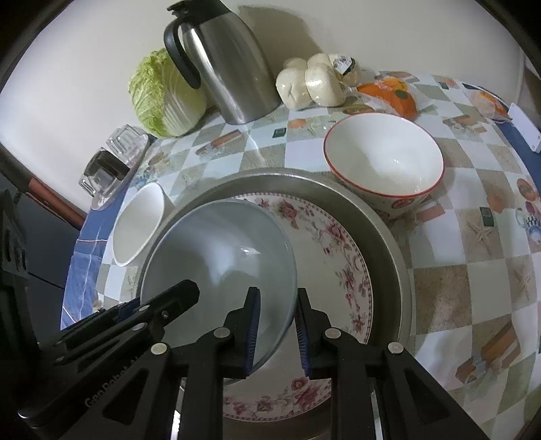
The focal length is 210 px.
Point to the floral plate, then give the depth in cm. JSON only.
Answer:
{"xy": [338, 257], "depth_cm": 14.9}

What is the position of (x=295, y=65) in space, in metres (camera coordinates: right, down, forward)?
(0.037, -0.305, 0.270)

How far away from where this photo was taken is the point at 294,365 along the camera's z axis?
134 mm

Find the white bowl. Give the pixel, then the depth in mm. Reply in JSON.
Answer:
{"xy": [138, 223], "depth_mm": 267}

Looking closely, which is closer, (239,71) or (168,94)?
(239,71)

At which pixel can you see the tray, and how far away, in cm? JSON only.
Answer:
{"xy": [385, 237], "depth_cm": 12.8}

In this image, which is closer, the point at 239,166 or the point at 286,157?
the point at 286,157

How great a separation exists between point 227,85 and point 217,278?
0.315 m

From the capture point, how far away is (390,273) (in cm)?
12.0

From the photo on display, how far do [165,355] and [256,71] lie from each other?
15.14 inches

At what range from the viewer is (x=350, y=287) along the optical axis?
5.41 inches

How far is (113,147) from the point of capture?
415mm

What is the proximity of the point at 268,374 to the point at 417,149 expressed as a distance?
24.7cm

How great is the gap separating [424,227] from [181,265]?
0.226 meters

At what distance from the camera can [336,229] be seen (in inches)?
5.75

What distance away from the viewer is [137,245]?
0.266 m

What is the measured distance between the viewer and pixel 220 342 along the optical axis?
71 mm

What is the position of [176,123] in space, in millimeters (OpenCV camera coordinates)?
(-202, -239, 347)

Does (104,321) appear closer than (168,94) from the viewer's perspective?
Yes

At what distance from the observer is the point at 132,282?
265 mm
